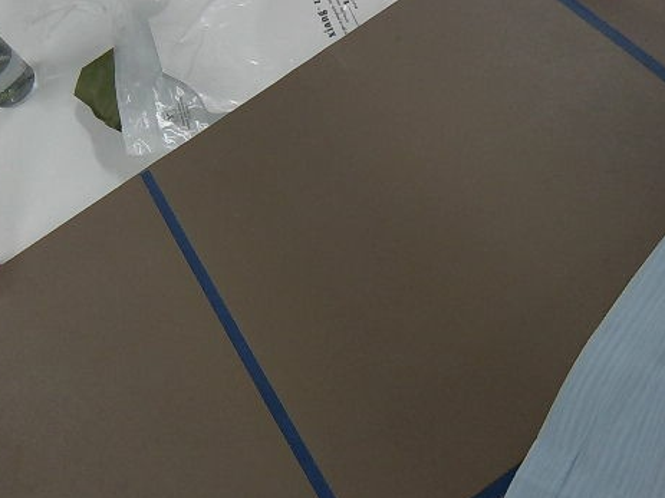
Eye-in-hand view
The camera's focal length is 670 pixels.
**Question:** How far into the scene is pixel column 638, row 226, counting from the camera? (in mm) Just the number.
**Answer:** 480

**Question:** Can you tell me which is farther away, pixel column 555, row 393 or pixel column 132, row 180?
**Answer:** pixel column 132, row 180

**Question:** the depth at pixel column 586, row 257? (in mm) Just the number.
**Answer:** 480

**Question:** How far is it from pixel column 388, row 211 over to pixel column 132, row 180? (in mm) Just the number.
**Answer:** 247

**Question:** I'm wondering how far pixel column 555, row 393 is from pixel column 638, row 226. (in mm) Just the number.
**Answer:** 139

